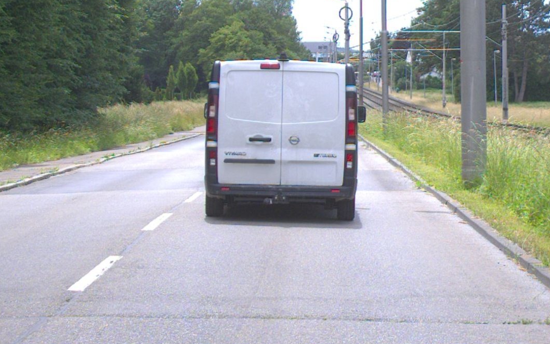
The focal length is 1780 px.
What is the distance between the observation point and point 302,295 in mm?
13836

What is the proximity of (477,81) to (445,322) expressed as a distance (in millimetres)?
16531

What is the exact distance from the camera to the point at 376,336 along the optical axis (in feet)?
37.7

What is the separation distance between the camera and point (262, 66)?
812 inches

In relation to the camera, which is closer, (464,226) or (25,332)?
(25,332)

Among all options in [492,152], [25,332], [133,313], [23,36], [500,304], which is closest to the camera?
[25,332]

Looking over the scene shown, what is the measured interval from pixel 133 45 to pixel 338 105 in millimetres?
54853

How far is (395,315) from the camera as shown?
1251cm

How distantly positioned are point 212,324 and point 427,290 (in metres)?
2.88

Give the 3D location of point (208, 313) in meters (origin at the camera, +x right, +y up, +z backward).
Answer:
(-0.47, -0.98, -12.48)

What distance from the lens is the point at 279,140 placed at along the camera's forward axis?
2053 cm

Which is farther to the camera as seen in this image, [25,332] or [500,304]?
[500,304]

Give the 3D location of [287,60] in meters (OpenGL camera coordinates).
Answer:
(0.14, 1.29, -20.66)

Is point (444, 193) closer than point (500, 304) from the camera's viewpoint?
No

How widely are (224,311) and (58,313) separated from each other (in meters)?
1.17

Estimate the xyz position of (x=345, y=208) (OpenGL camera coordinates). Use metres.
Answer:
(0.84, -0.43, -21.14)

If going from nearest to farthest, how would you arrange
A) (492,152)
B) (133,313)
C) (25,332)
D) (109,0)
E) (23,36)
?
(25,332)
(133,313)
(492,152)
(23,36)
(109,0)

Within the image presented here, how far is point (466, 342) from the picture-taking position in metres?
11.2

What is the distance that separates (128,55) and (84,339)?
66.8 meters

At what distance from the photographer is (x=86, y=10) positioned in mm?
62323

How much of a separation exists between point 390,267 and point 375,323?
13.1ft

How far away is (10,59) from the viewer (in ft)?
172

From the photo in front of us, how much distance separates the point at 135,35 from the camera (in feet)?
257
